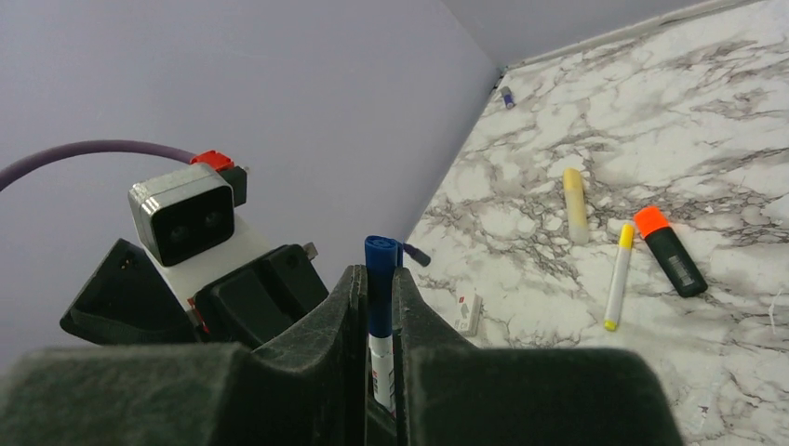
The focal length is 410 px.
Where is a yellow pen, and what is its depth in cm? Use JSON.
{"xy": [575, 204], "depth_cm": 50.8}
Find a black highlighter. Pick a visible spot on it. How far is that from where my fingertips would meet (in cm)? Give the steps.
Where the fingertips would meet: at (382, 276), depth ≈ 14.9 cm
Black highlighter: at (672, 253), depth ≈ 39.2 cm
Ahead = object depth - fingertip depth = 39.2 - 14.9 = 24.3 cm
Right of the fingertips ≈ 27.5 cm
Down from the fingertips ≈ 0.8 cm
Distance = √(ahead² + right² + down²) = √(24.3² + 27.5² + 0.8²) = 36.7 cm
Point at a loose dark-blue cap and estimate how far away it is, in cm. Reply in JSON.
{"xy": [508, 97], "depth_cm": 77.4}
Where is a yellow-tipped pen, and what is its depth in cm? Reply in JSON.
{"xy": [617, 276], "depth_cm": 42.7}
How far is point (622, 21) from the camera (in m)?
0.663
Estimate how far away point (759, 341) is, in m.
0.321
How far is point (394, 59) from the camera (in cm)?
78.3
